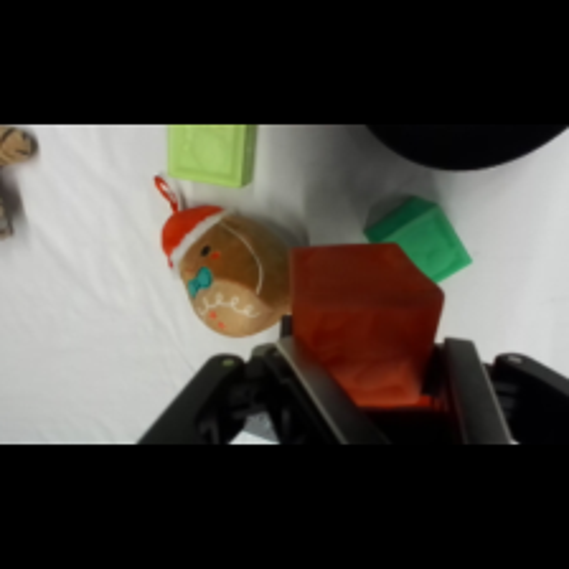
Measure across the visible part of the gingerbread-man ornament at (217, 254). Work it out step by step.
True span ~ 8.5 cm
Edges: (193, 311), (235, 213)
Span in the image = sqrt((235 - 193)**2 + (311 - 213)**2) = 107 px
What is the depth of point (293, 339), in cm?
11.2
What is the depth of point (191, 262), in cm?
23.7
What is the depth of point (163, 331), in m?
0.336
